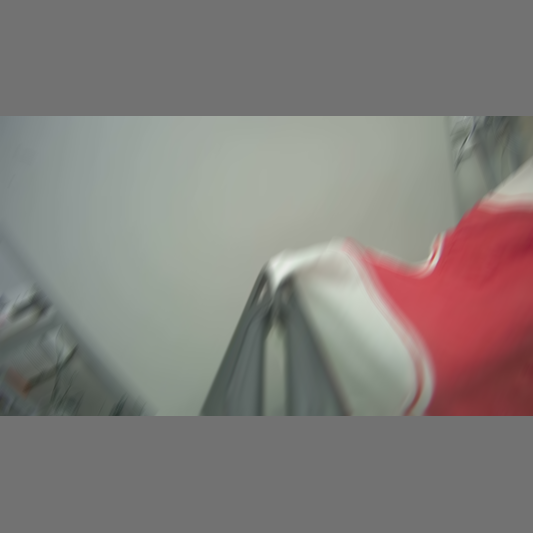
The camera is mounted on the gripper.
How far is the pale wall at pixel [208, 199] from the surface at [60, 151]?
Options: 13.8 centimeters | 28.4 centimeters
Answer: 28.4 centimeters
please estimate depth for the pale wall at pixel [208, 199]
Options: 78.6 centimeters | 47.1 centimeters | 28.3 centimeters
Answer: 47.1 centimeters
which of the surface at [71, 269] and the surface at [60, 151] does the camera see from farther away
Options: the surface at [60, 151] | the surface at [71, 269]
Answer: the surface at [71, 269]
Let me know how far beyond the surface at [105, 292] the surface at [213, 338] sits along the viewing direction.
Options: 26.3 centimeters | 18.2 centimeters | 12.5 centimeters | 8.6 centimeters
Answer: 8.6 centimeters
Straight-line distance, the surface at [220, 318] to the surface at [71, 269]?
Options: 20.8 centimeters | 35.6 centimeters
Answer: 35.6 centimeters
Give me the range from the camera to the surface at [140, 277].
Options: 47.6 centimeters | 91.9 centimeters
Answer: 47.6 centimeters
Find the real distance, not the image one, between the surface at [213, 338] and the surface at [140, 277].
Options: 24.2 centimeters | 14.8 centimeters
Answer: 24.2 centimeters
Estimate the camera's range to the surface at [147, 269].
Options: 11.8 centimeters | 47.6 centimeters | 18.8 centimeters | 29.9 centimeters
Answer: 47.6 centimeters
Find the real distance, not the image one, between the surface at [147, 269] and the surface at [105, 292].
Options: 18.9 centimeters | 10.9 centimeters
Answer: 10.9 centimeters
